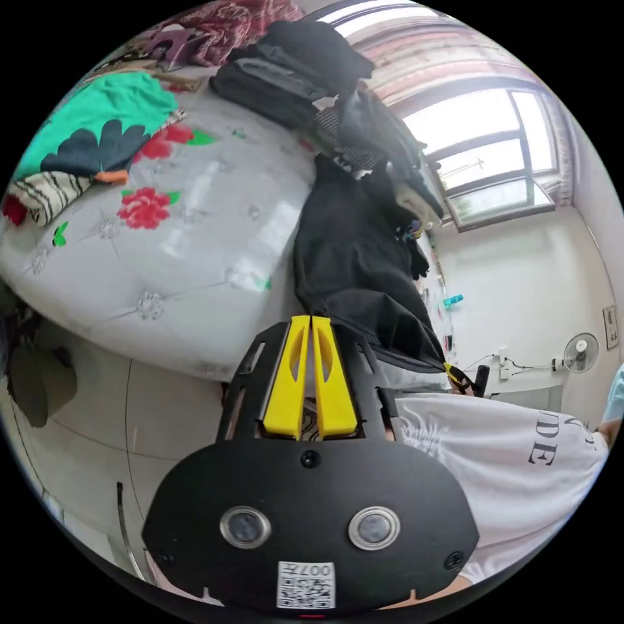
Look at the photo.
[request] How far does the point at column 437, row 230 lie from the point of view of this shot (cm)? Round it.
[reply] Seen from the camera, the point at column 437, row 230 lies at a depth of 196 centimeters.
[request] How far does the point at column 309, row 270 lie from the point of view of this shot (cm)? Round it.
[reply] Seen from the camera, the point at column 309, row 270 lies at a depth of 34 centimeters.
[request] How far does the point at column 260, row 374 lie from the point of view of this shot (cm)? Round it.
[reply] Seen from the camera, the point at column 260, row 374 lies at a depth of 8 centimeters.
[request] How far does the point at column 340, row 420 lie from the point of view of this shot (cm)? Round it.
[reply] Seen from the camera, the point at column 340, row 420 lies at a depth of 6 centimeters.
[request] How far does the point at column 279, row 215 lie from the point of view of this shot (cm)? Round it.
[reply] Seen from the camera, the point at column 279, row 215 lies at a depth of 32 centimeters.
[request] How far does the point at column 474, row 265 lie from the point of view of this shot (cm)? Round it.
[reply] Seen from the camera, the point at column 474, row 265 lies at a depth of 160 centimeters.
